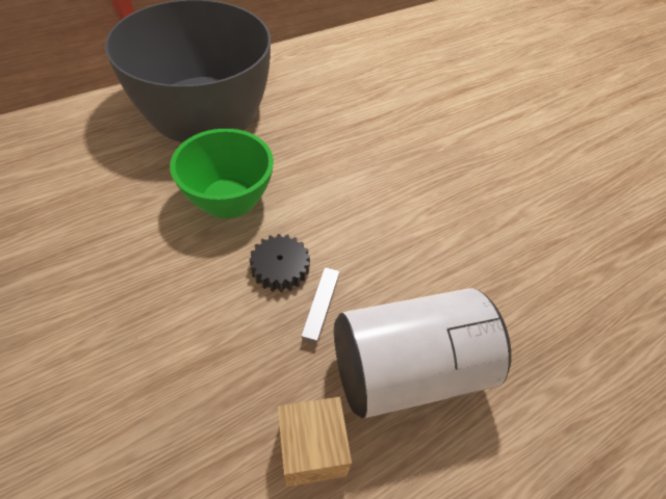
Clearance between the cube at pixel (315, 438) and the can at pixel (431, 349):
0.4 inches
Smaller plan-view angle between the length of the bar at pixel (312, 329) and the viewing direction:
11°
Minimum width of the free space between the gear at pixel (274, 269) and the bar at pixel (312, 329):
0.5 inches
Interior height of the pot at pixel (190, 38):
3.3 inches
